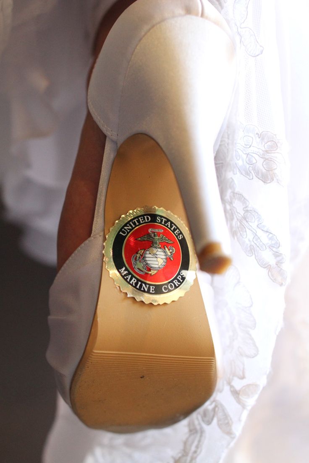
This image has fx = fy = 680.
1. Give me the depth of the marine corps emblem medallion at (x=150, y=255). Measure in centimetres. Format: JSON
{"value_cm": 35.2}
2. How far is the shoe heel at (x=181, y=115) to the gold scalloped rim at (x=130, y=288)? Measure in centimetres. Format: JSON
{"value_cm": 9.1}
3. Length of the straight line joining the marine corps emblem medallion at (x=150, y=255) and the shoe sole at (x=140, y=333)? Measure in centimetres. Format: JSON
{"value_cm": 4.1}
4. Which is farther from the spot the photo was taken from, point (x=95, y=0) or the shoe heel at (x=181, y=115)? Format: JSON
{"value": "point (x=95, y=0)"}
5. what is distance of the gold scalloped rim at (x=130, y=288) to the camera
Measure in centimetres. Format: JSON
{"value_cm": 34.7}
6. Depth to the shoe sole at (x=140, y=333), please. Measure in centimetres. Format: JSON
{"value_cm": 33.8}
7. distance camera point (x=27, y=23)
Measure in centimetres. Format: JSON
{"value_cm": 39.1}
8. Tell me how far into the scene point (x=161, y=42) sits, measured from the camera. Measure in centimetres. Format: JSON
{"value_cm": 32.7}
